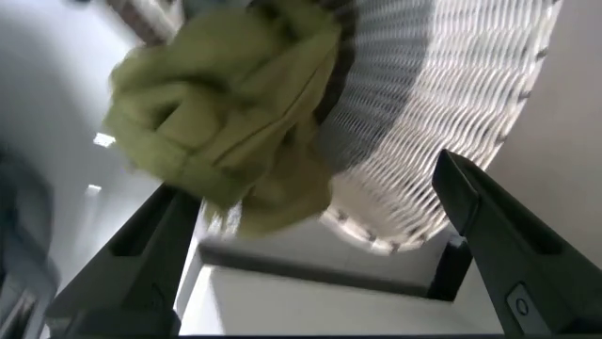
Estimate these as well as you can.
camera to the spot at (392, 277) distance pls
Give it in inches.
about 38.0 in

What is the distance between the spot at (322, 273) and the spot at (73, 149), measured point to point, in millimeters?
about 646 mm

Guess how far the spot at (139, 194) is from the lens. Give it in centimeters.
about 59.2 cm

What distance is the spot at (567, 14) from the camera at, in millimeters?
about 680 mm

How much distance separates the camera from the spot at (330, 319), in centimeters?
about 64.4 cm

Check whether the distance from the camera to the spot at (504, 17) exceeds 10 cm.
yes

